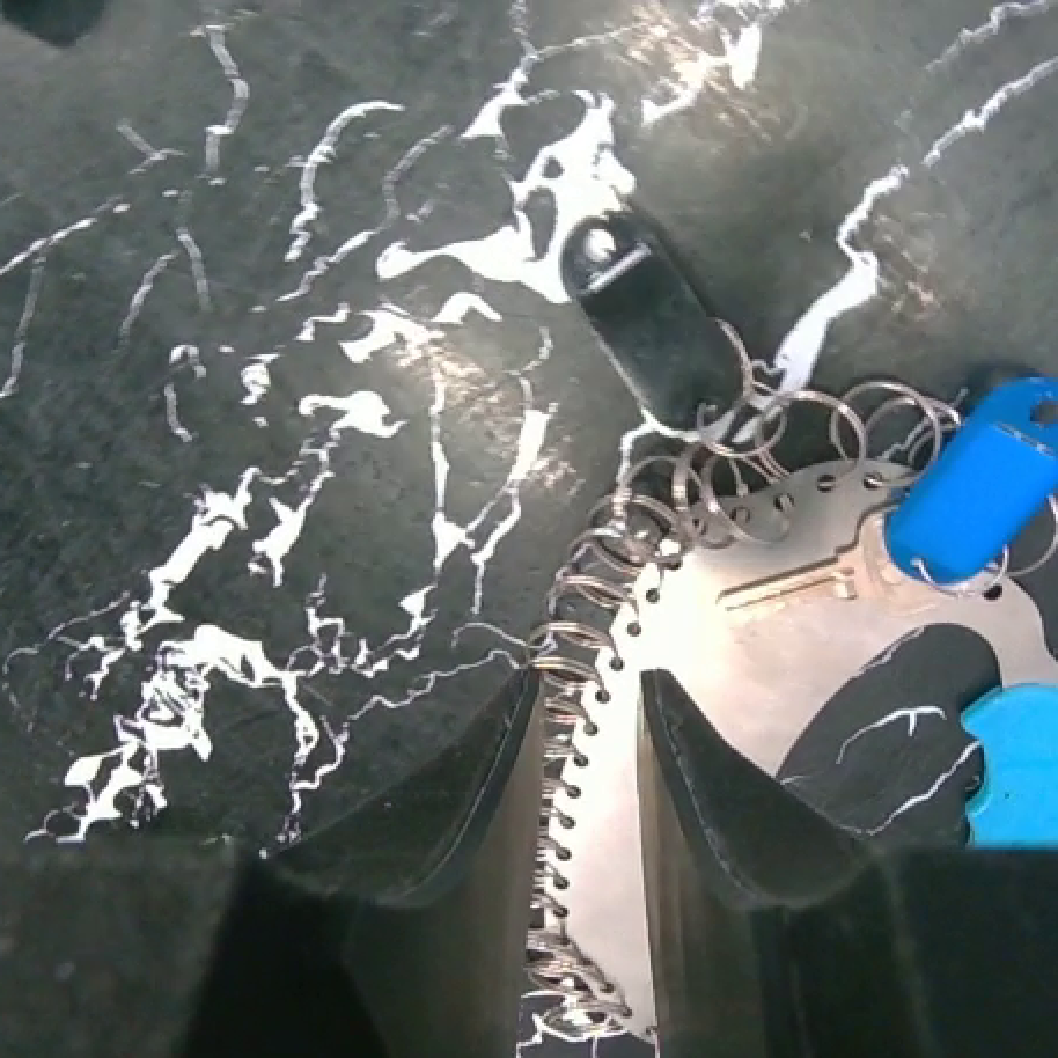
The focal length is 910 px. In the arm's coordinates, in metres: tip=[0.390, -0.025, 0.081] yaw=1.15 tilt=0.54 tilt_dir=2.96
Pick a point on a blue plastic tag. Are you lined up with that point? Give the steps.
Blue plastic tag: at (1029, 431)
Going straight down, the gripper lands at: (629, 556)
Error right in the image ≈ 0.077 m
Error up in the image ≈ 0.034 m
Image right, in the arm's axes = (cos(yaw), sin(yaw)) = (cos(1.15), sin(1.15)) = (0.408, 0.913)
Image up, in the arm's axes = (-sin(yaw), cos(yaw)) = (-0.913, 0.408)
Move = error right × image right + error up × image up = 0.077 × (0.408, 0.913) + 0.034 × (-0.913, 0.408) = (0.000, 0.084) m
New position = tip + move = (0.390, -0.025) + (0.000, 0.084) = (0.390, 0.059) m
Distance to move = √(0.000² + 0.084²) = 0.084 m
Lined up (within 0.02 m)? 0.084 ≥ 0.02, so no
